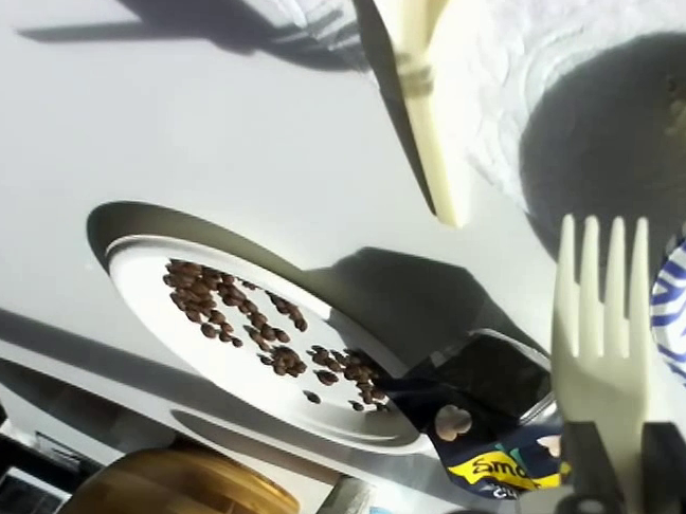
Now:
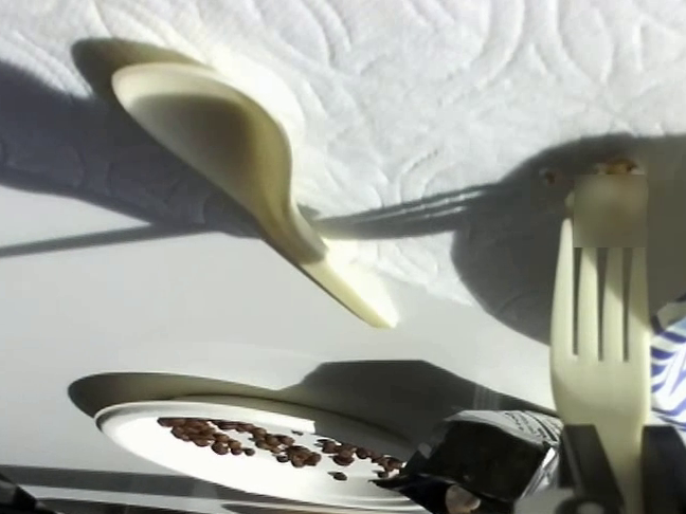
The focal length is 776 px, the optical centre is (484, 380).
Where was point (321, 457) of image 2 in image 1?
[306, 368]
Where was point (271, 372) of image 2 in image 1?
[305, 246]
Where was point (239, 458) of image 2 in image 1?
[225, 346]
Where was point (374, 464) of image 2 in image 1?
[356, 390]
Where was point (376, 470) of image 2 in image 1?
[353, 400]
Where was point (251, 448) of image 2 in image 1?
[240, 339]
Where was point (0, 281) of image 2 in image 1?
[92, 54]
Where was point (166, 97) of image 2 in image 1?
out of view
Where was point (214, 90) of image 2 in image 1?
out of view
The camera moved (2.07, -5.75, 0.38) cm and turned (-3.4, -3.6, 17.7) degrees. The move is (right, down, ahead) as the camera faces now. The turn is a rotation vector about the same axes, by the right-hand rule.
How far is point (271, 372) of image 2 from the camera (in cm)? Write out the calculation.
Match in image 1: (305, 246)
Lens distortion: small
Without the rotation = (305, 246) rotated by (3.4, 3.6, -17.7) degrees = (314, 254)
Parallax in y = 254 - 372 = -118 px
Pixels from centre = 254 - 380 = -126 px
Depth = (focal length * move down - pixels from centre * move ahead) / parallax = (776 * (-5.75) - (-126) * 0.38) / (-118) = (-4462 - (-47.88)) / (-118) = -4414.12 / (-118) = 37.4 cm
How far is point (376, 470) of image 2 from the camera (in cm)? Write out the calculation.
Match in image 1: (353, 400)
Lens distortion: small
Without the rotation = (353, 400) rotated by (3.4, 3.6, -17.7) degrees = (407, 386)
Parallax in y = 386 - 470 = -84 px
Pixels from centre = 386 - 380 = 6 px
Depth = (focal length * move down - pixels from centre * move ahead) / parallax = (776 * (-5.75) - 6 * 0.38) / (-84) = (-4462 - 2.28) / (-84) = -4464.28 / (-84) = 53.1 cm
